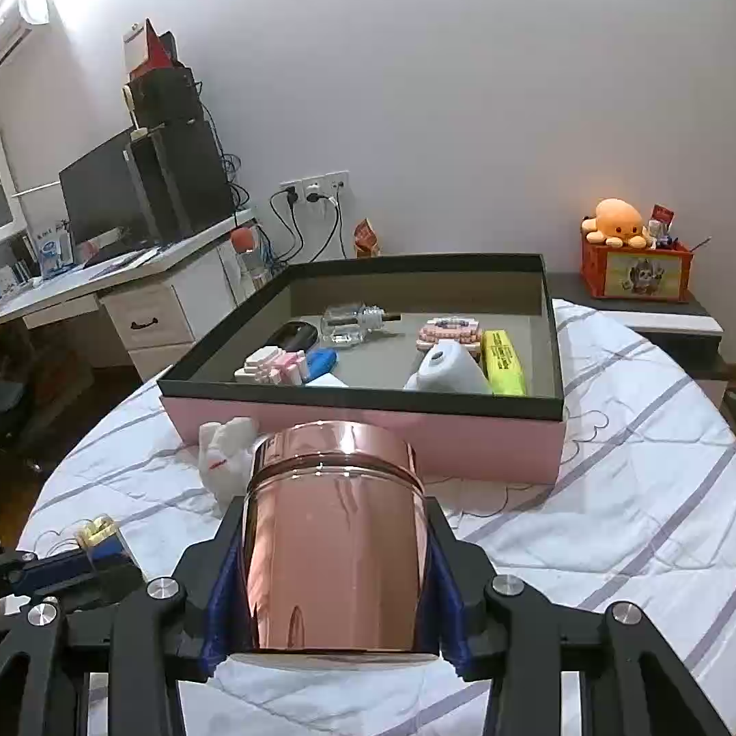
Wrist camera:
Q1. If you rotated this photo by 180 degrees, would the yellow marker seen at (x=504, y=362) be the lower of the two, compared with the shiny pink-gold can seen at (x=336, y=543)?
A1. Yes

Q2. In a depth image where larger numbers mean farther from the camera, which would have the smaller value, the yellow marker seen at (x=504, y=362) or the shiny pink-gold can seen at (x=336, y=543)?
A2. The shiny pink-gold can

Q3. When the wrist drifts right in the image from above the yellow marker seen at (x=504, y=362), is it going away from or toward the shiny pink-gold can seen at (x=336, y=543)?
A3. Away from

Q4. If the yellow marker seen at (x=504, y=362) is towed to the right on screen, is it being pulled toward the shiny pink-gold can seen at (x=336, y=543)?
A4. No

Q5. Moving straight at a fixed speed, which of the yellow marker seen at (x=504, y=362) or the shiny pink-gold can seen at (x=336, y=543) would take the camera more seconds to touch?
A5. The yellow marker

